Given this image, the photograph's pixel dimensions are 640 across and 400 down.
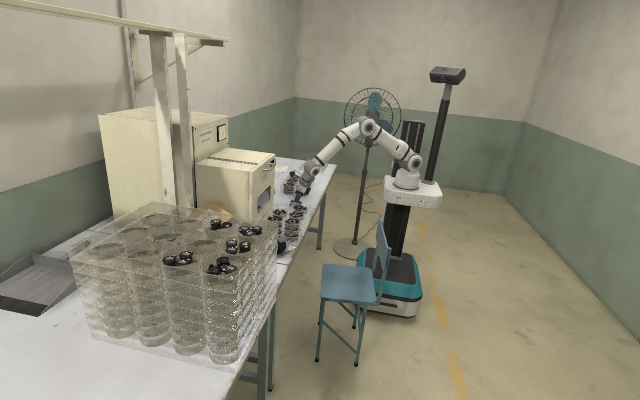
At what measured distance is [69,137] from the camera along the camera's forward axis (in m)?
1.380

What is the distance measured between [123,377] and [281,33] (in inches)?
152.01

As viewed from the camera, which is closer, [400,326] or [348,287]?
[348,287]

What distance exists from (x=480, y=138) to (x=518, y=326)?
9.945ft

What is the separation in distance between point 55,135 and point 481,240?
11.541 ft

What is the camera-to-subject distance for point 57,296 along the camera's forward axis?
3.496ft

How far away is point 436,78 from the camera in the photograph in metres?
1.962

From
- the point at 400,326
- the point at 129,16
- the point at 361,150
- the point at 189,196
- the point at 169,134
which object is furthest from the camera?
the point at 361,150

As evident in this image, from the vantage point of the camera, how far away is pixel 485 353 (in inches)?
81.47

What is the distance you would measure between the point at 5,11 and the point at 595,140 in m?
3.962

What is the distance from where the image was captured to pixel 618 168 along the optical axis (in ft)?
8.836

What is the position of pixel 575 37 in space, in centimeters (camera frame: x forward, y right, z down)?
(359.4, 269.8, -171.6)

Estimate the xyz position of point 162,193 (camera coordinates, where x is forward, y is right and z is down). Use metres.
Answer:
(1.435, -0.664, -0.027)

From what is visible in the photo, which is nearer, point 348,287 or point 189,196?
point 189,196

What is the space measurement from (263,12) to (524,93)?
3402 millimetres

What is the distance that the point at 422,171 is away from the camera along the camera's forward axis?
4.976m

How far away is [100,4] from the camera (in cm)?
143.4

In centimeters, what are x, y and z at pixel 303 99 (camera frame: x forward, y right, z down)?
(490.2, -23.8, -144.7)

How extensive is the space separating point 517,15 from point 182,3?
3.978 metres

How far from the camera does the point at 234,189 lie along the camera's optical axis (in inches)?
53.37

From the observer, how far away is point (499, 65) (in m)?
4.329

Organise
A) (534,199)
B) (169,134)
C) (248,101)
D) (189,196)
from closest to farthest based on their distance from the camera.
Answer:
1. (169,134)
2. (189,196)
3. (248,101)
4. (534,199)

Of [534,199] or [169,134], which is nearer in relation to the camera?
[169,134]
